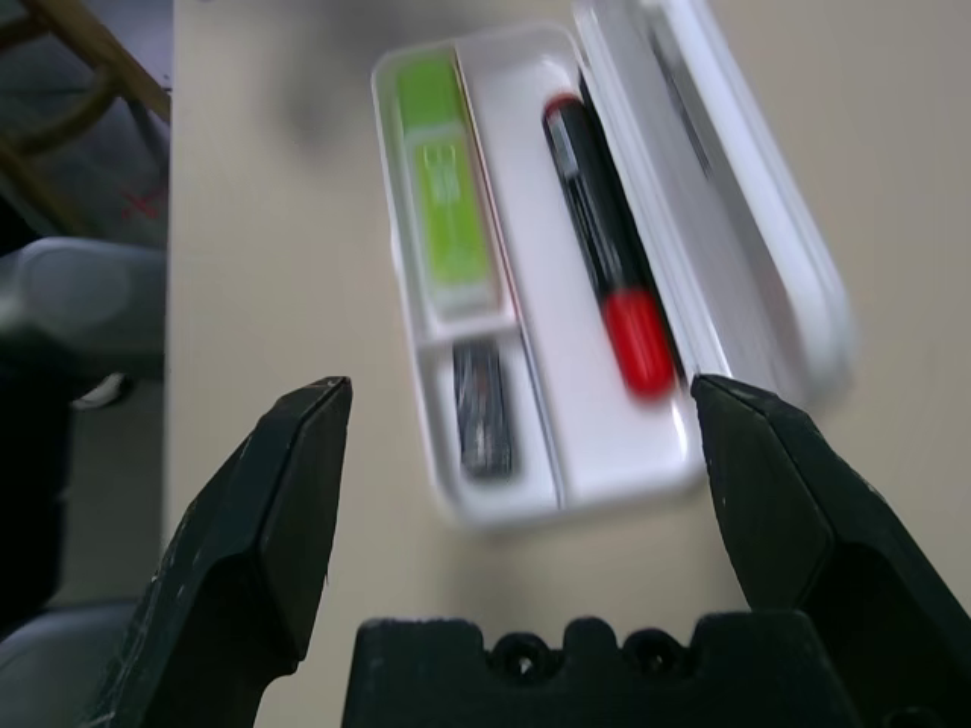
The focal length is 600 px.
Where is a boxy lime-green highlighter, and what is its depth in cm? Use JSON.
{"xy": [452, 228], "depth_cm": 21.6}
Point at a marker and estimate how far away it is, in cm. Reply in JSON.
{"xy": [604, 228], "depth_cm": 20.7}
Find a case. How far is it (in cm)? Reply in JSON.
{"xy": [568, 423], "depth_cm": 19.1}
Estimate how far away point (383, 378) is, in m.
0.21
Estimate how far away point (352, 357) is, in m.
0.21
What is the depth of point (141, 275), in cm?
40.2
